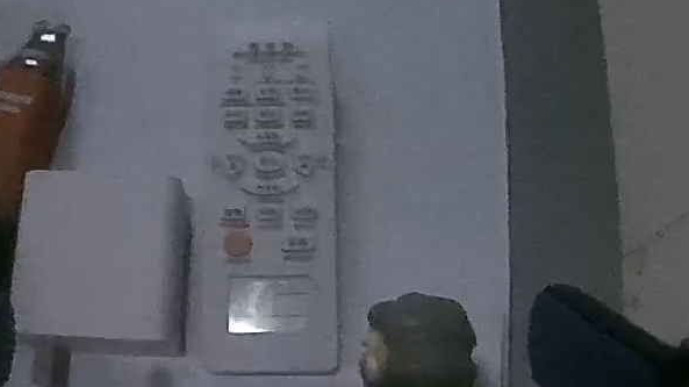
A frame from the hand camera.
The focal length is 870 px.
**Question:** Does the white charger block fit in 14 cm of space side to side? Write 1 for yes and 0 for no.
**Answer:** 1

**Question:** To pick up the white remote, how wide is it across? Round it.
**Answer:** 5 cm.

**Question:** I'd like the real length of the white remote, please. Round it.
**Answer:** 13 cm.

